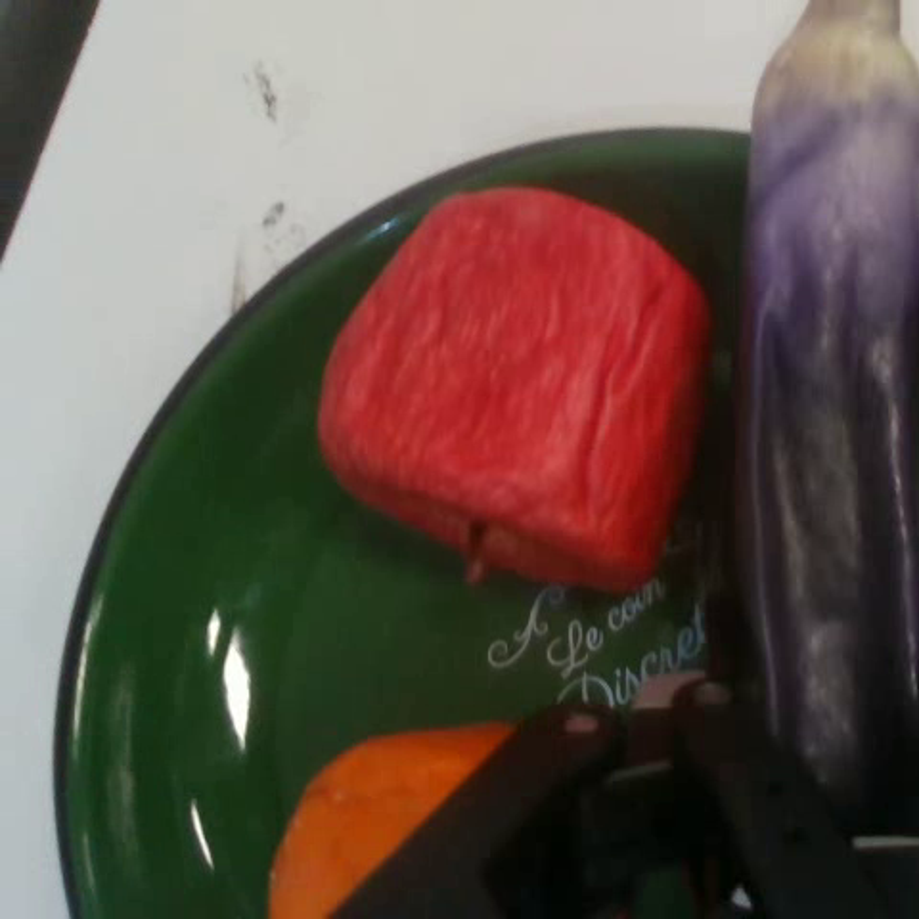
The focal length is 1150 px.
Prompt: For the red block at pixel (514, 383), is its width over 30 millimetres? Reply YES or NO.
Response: YES

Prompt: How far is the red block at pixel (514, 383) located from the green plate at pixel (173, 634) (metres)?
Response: About 0.111 metres

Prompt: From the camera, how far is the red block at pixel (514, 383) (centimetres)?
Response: About 19.7 centimetres

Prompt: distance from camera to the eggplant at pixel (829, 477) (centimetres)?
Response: About 16.0 centimetres

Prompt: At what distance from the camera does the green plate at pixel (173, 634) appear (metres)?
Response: About 0.255 metres

